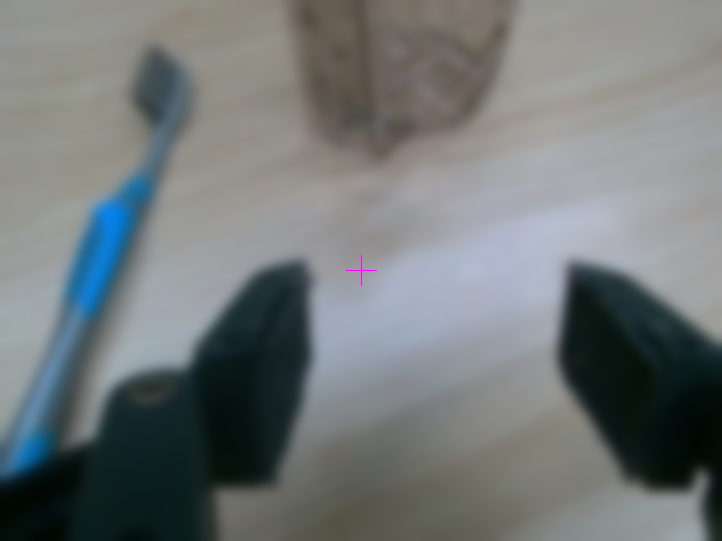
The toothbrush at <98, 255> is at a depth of 0.14 metres.
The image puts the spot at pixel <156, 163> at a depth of 0.17 metres.
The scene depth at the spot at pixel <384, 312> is 0.15 metres.
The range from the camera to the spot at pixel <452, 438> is 0.13 metres.
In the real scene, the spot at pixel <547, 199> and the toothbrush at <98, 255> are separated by 0.14 metres, point to point.
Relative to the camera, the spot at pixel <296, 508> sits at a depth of 0.12 metres.
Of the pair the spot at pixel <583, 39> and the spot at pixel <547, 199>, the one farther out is the spot at pixel <583, 39>.
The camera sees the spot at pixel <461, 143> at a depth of 0.18 metres.
